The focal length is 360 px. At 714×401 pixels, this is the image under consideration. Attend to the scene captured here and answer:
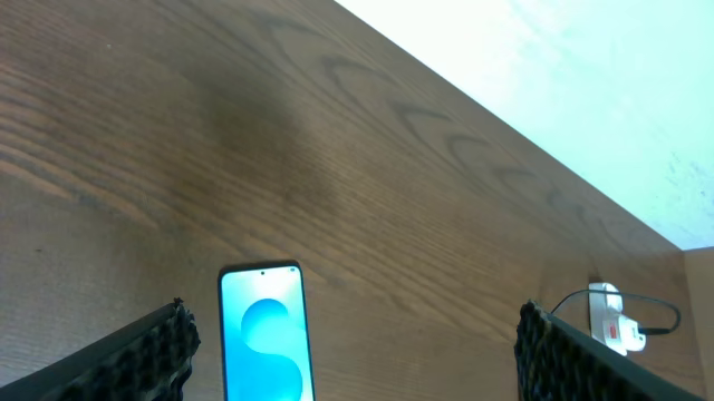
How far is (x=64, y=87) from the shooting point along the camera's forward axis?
285 mm

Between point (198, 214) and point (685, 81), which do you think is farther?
point (685, 81)

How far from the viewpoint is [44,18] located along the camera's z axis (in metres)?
0.29

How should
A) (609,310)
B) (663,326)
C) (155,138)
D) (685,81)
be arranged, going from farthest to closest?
(663,326) > (609,310) > (685,81) > (155,138)

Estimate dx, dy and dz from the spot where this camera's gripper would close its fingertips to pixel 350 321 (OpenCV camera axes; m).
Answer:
(-0.008, 0.088, 0.271)

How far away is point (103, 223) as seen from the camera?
0.907ft

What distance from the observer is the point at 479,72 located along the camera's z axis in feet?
1.73

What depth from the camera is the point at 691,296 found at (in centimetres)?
84.5

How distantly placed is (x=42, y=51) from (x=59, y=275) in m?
0.18

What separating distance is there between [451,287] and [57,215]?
39.7 cm

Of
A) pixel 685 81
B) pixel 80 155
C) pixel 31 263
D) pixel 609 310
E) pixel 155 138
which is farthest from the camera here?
pixel 609 310

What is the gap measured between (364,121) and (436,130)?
0.403 feet

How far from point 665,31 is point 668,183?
1.225ft

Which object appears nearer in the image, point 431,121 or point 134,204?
point 134,204

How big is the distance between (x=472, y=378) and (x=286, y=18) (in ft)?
1.57

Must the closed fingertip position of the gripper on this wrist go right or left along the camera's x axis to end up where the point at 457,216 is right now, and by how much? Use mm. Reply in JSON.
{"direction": "right", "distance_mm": 133}

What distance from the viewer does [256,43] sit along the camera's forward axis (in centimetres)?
39.0

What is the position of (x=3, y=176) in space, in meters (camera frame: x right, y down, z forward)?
(-0.251, -0.017, 0.253)

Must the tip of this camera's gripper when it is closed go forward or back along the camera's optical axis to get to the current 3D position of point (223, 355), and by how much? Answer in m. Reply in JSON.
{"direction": "forward", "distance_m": 0.199}

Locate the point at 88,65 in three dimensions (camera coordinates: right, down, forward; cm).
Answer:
(-22.6, -11.3, 29.8)

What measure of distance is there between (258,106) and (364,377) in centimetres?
29.4

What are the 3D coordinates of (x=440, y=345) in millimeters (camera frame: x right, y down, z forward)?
(93, 169, 419)

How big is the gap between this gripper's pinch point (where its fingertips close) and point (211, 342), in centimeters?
24.8

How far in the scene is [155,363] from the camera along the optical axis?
84 millimetres

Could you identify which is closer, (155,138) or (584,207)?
(155,138)

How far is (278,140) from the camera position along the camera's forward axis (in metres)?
0.37

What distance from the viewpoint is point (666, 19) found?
16.16 inches
